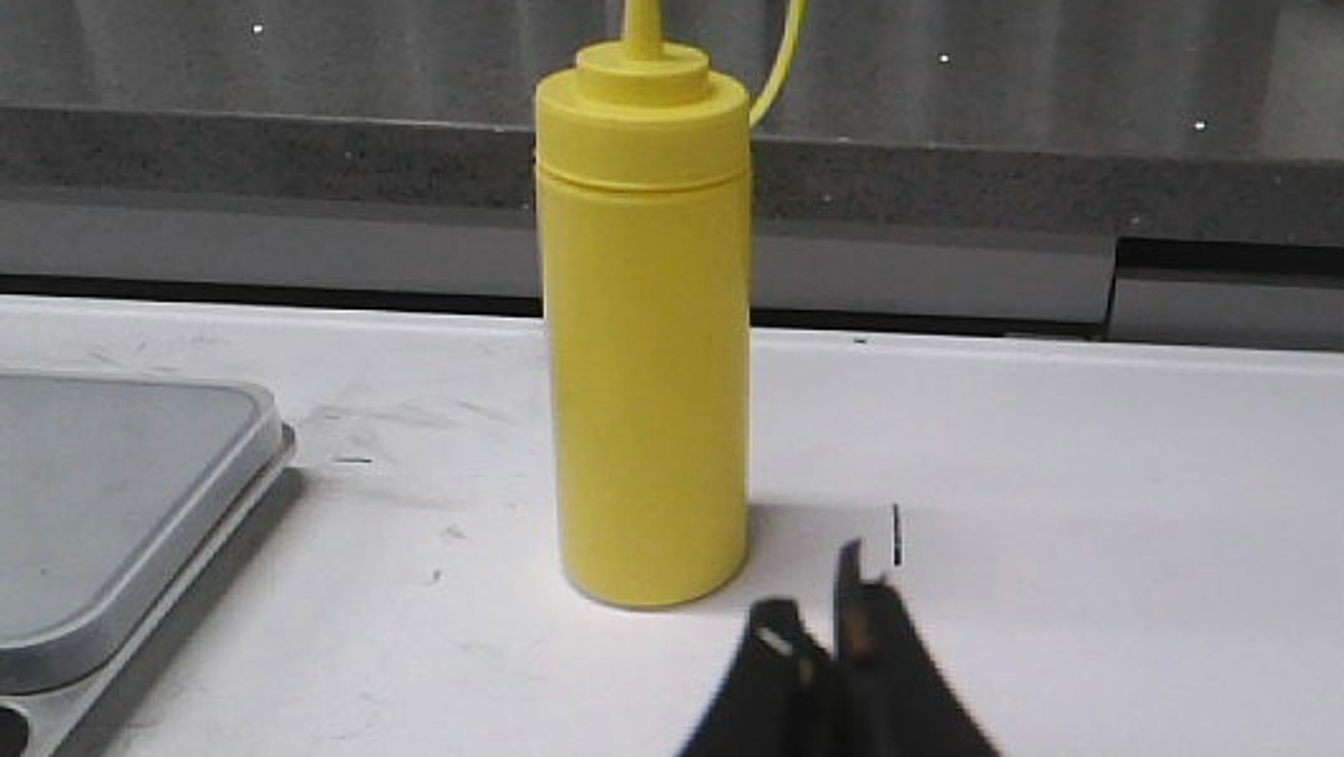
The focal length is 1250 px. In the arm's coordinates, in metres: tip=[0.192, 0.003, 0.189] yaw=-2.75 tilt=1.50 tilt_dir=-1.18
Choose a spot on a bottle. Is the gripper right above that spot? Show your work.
Bottle: pixel (641, 128)
Spot straight below the gripper: below the image
Offset right in the image ≈ -0.047 m
Offset up in the image ≈ 0.234 m
Image right, in the arm's axes = (cos(yaw), sin(yaw)) = (cos(-2.75), sin(-2.75)) = (-0.924, -0.382)
Image up, in the arm's axes = (-sin(yaw), cos(yaw)) = (0.382, -0.924)
Move = offset right * image right + offset up * image up = -0.047 * (-0.924, -0.382) + 0.234 * (0.382, -0.924) = (0.133, -0.198) m
Goal = tip + move = (0.192, 0.003) + (0.133, -0.198) = (0.325, -0.195) m
Distance to move = sqrt(0.133^2 + (-0.198)^2) = 0.239 m
Lined up (within 0.02 m)? 0.239 >= 0.02, so no
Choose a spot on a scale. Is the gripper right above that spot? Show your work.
Scale: pixel (128, 476)
Spot straight below the gripper: below the image
Offset right in the image ≈ -0.219 m
Offset up in the image ≈ 0.253 m
Image right, in the arm's axes = (cos(yaw), sin(yaw)) = (cos(-2.75), sin(-2.75)) = (-0.924, -0.382)
Image up, in the arm's axes = (-sin(yaw), cos(yaw)) = (0.382, -0.924)
Move = offset right * image right + offset up * image up = -0.219 * (-0.924, -0.382) + 0.253 * (0.382, -0.924) = (0.299, -0.150) m
Goal = tip + move = (0.192, 0.003) + (0.299, -0.150) = (0.491, -0.147) m
Distance to move = sqrt(0.299^2 + (-0.150)^2) = 0.335 m
Lined up (within 0.02 m)? 0.335 >= 0.02, so no
